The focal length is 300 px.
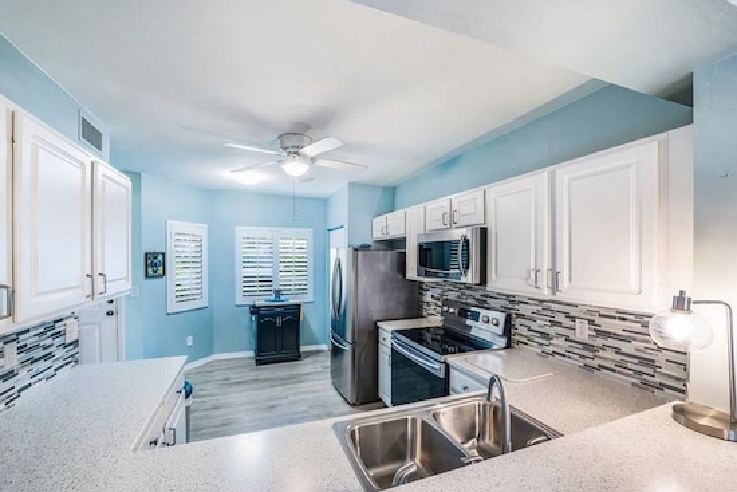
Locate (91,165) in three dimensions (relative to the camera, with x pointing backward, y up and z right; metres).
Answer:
(-1.40, 0.39, -1.36)

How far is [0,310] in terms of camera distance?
825 millimetres

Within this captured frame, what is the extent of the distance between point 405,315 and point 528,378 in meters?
1.77

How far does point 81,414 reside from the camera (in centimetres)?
118

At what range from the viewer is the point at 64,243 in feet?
3.80

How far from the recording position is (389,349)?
9.93 ft

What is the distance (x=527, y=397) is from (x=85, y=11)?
8.52 feet

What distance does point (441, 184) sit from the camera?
336 cm

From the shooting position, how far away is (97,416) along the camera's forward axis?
1175 millimetres

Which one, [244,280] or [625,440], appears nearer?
[625,440]

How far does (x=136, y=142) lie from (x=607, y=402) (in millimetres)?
3697

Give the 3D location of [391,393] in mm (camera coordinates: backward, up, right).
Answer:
(-2860, -1420, 201)

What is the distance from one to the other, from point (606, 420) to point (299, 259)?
170 inches

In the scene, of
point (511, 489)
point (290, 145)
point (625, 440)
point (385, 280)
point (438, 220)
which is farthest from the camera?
point (385, 280)

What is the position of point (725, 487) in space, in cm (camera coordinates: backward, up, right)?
(-84, -63, 92)

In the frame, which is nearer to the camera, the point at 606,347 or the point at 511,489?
the point at 511,489

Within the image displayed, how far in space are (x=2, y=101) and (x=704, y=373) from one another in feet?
8.47

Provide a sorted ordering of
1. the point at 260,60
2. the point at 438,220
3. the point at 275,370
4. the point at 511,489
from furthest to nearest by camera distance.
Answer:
the point at 275,370 > the point at 438,220 > the point at 260,60 > the point at 511,489

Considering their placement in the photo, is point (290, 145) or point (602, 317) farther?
point (290, 145)

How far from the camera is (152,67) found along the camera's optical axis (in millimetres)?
1535

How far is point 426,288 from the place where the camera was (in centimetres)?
344

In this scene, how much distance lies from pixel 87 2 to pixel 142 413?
1.68 meters

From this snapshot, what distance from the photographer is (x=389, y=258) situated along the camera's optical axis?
11.2ft
